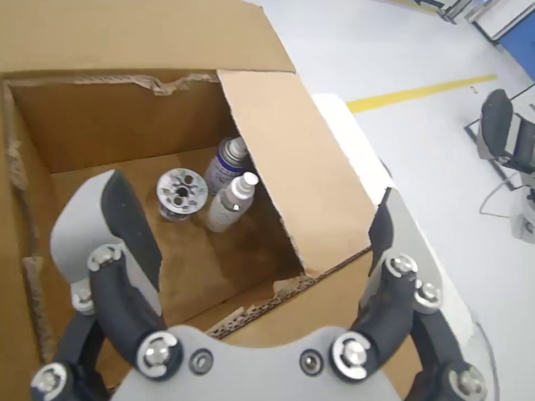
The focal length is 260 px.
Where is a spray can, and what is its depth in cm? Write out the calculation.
Position in the image: (232, 202)
Edge pixels: (221, 190), (243, 213)
Apparent size = sqrt((243 - 221)^2 + (213 - 190)^2) = 32 px
Physical size: about 3.6 cm
Depth = focal length * physical size / apparent size = 260 * 3.6 / 32 = 29.2 cm
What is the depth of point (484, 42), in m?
4.273
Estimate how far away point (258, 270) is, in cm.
36.3
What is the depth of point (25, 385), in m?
0.125
